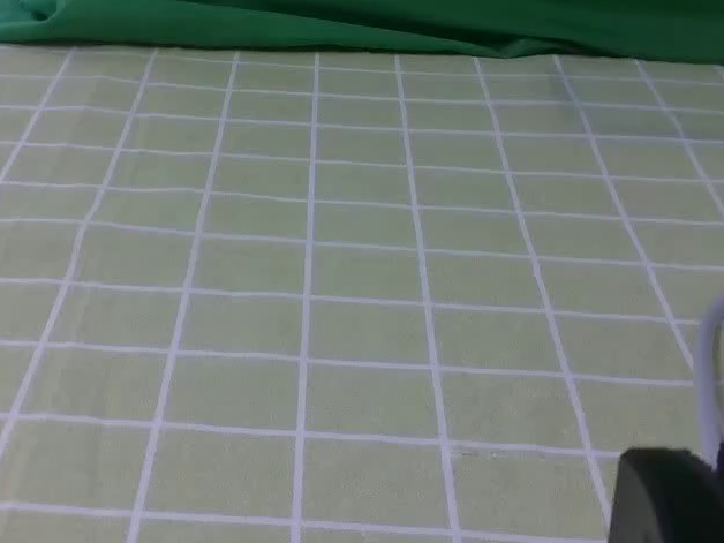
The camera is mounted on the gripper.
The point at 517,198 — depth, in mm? It's roughly 491 mm from the lens.
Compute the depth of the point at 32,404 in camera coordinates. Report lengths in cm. Roughly 35.1 cm.
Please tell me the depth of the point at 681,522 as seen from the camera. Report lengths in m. The point at 681,522 sits about 0.101 m away.
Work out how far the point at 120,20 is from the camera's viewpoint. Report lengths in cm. 62.1 cm.
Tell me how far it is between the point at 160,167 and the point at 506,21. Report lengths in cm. My estimate is 25.6 cm.
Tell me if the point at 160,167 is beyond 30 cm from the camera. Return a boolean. True
